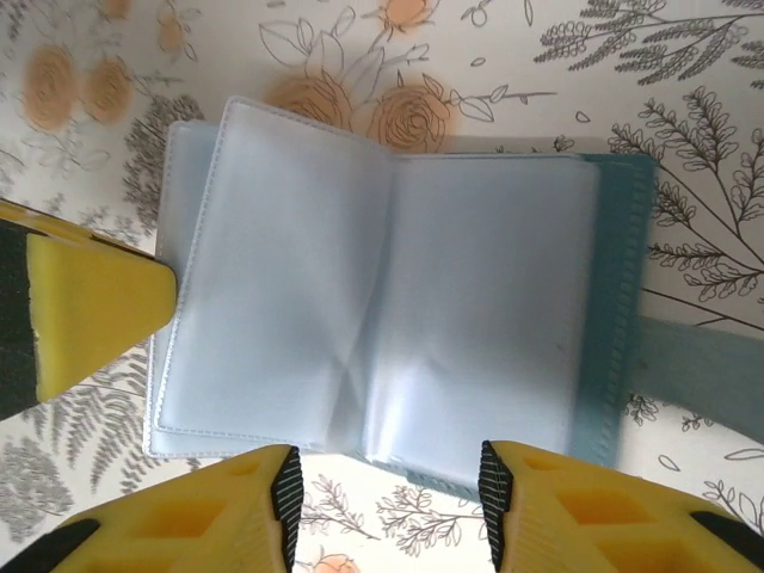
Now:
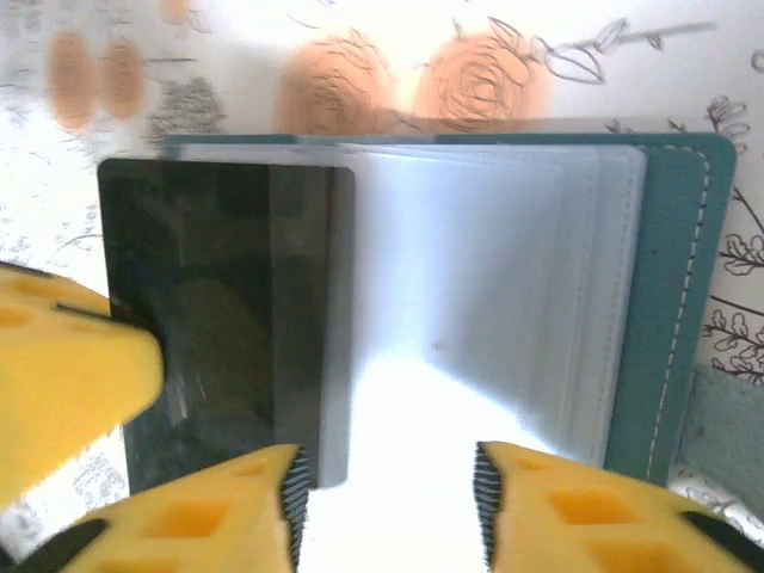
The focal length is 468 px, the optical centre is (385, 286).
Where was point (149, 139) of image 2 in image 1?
[133, 142]
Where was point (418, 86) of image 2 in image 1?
[371, 115]
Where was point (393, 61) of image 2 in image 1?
[353, 96]
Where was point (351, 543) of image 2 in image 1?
hidden
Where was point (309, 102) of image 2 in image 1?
hidden
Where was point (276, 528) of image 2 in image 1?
on the gripper
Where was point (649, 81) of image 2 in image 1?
[521, 123]
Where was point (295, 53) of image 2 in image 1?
[276, 84]
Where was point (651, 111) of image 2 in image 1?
[522, 141]
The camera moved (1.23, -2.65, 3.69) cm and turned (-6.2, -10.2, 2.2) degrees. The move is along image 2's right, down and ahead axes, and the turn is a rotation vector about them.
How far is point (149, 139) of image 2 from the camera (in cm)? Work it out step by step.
In image 1: (133, 142)
Lens distortion: small
Corrected for the turn = (133, 142) rotated by (6.2, 10.2, -2.2) degrees = (219, 106)
Disparity in x = 219 - 149 = 70 px
Pixels from centre = 219 - 385 = -166 px
Depth = (focal length × move right - pixels from centre × move ahead) / disparity = (468 × 1.23 - (-166) × 3.69) / 70 = (575.64 - (-612.54)) / 70 = 1188.18 / 70 = 17.0 cm
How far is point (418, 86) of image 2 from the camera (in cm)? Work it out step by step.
In image 1: (371, 115)
Lens distortion: small
Corrected for the turn = (371, 115) rotated by (6.2, 10.2, -2.2) degrees = (448, 52)
Disparity in y = 52 - 86 = -34 px
Pixels from centre = 52 - 286 = -234 px
Depth = (focal length × move down - pixels from centre × move ahead) / disparity = (468 × (-2.65) - (-234) × 3.69) / (-34) = (-1240.2 - (-863.46)) / (-34) = -376.74 / (-34) = 11.1 cm
